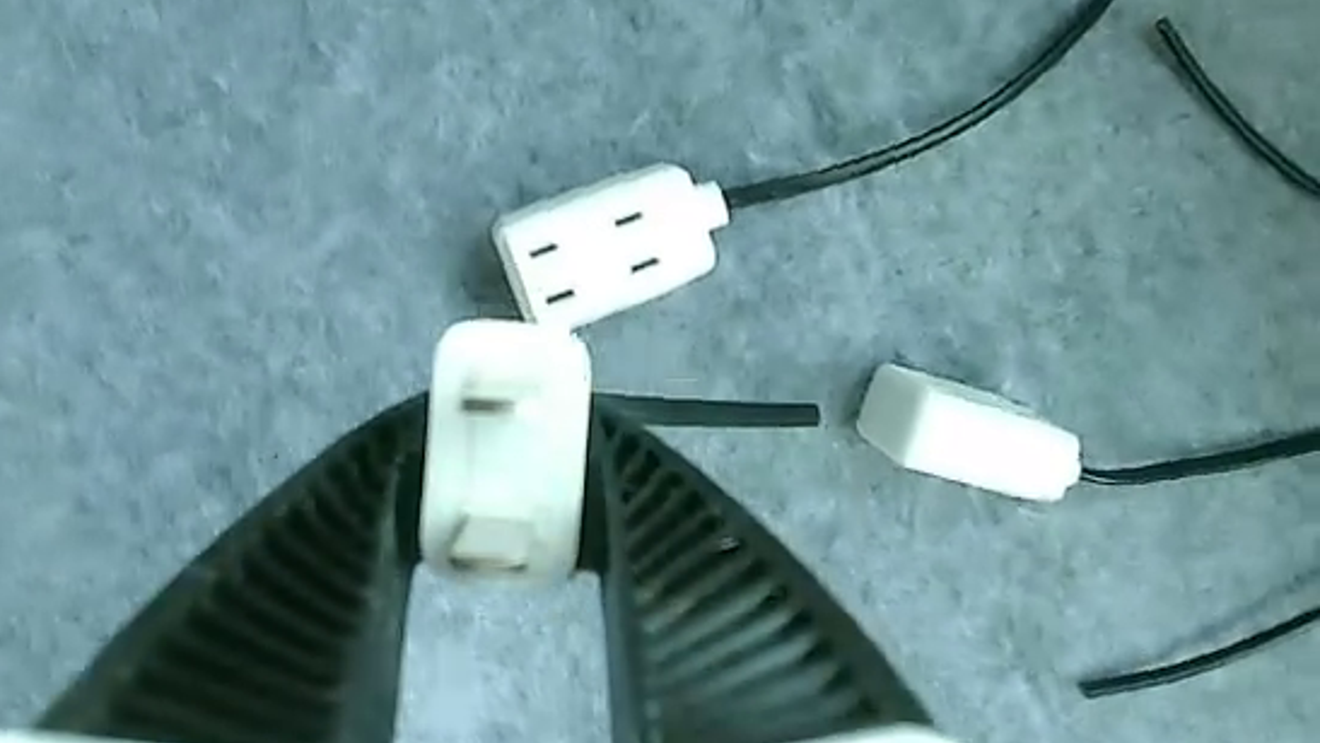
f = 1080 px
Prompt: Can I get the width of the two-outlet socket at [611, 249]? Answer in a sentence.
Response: That'd be about 30 millimetres.

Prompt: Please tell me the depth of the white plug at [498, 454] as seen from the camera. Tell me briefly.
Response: About 118 millimetres from the camera.

